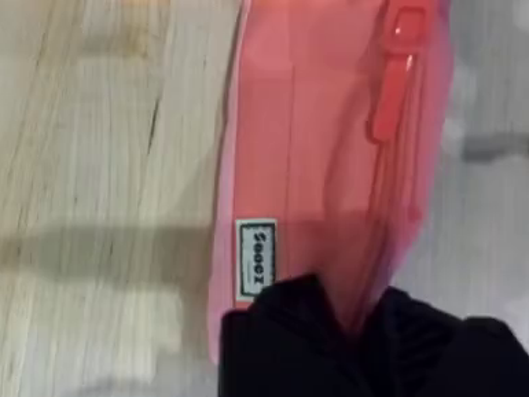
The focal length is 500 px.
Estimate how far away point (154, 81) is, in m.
0.271
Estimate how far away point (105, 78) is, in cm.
27.0
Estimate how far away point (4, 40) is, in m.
0.268
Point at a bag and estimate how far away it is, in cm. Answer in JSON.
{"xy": [344, 62], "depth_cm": 19.8}
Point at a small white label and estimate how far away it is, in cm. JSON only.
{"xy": [256, 231], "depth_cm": 22.4}
